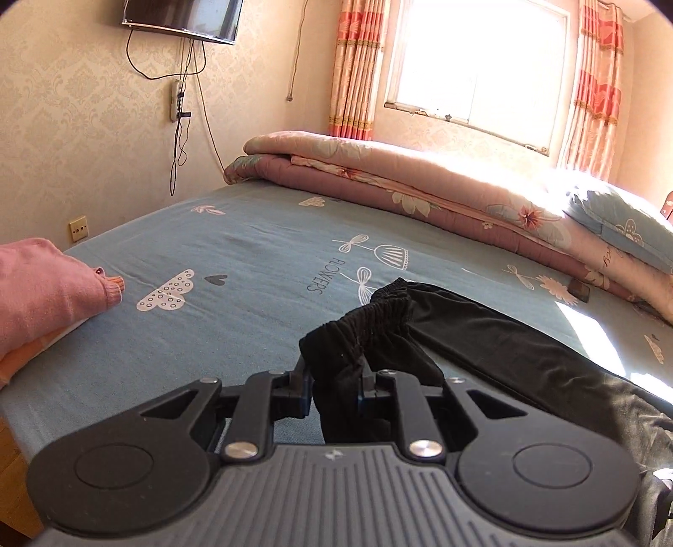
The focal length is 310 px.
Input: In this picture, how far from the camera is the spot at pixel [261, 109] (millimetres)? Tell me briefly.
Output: The range from the camera to the spot at pixel [261, 109] is 1834 mm.
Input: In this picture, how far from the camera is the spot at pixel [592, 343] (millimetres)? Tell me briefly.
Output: The range from the camera to the spot at pixel [592, 343] is 500 mm.
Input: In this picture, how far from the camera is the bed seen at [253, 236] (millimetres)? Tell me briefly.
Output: The range from the camera to the bed seen at [253, 236] is 668 mm.
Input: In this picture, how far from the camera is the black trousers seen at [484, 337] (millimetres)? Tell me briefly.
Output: The range from the camera to the black trousers seen at [484, 337] is 477 mm.
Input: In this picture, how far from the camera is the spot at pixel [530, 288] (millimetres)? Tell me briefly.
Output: The range from the camera to the spot at pixel [530, 288] is 674 mm.
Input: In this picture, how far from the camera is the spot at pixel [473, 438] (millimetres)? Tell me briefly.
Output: The range from the camera to the spot at pixel [473, 438] is 62 mm.
